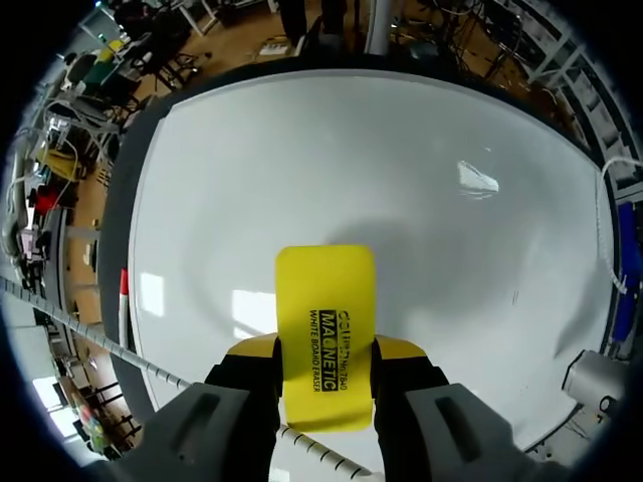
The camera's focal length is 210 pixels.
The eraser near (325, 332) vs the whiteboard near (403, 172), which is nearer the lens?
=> eraser
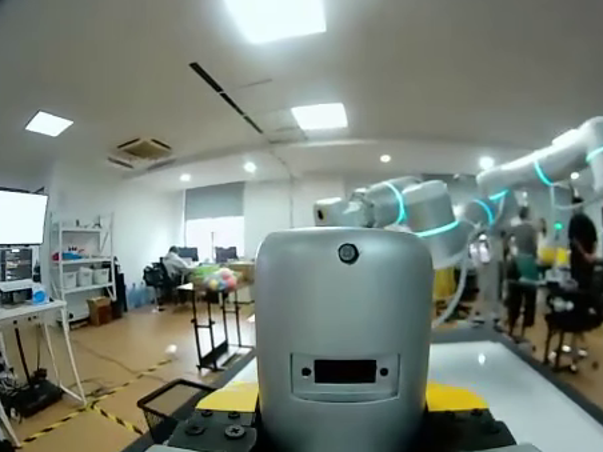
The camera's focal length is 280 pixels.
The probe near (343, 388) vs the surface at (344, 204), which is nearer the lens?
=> probe near (343, 388)
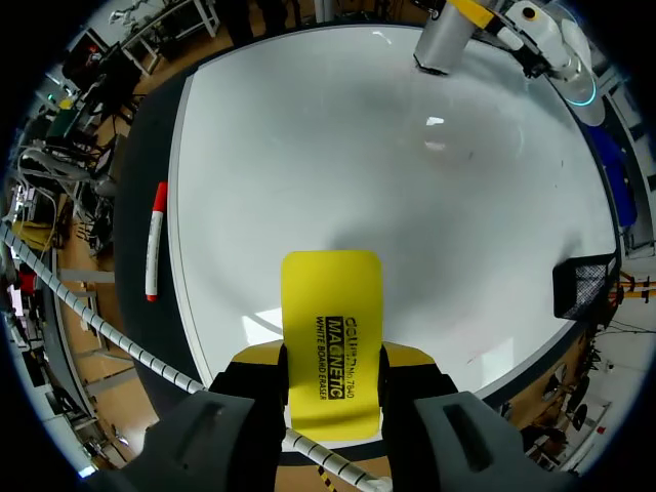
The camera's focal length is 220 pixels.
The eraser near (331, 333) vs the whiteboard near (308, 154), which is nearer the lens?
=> eraser
